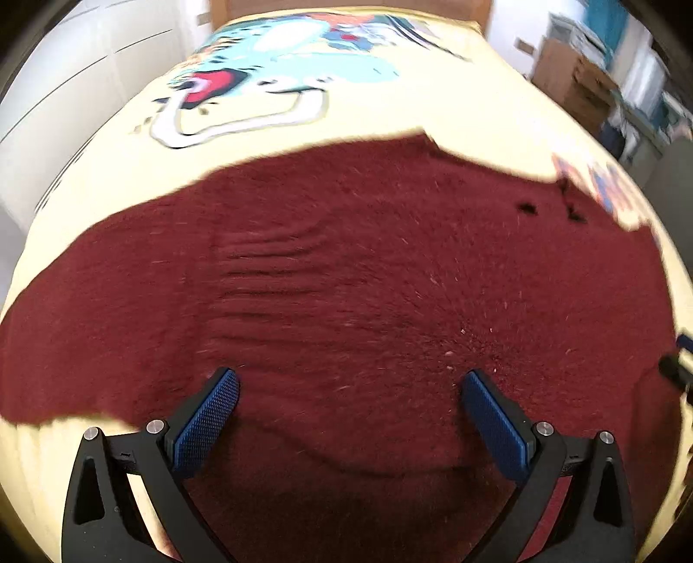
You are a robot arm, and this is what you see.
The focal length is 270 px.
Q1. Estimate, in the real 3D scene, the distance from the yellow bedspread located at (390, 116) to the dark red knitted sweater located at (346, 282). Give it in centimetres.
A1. About 24.2 centimetres

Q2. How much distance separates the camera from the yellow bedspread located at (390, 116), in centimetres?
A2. About 27.0 centimetres

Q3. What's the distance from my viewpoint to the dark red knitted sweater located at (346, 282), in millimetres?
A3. About 153 millimetres

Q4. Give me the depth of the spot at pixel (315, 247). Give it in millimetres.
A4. About 162 millimetres

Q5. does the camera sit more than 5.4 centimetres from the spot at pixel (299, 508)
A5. Yes

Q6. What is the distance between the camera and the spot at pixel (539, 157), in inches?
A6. About 10.4 inches

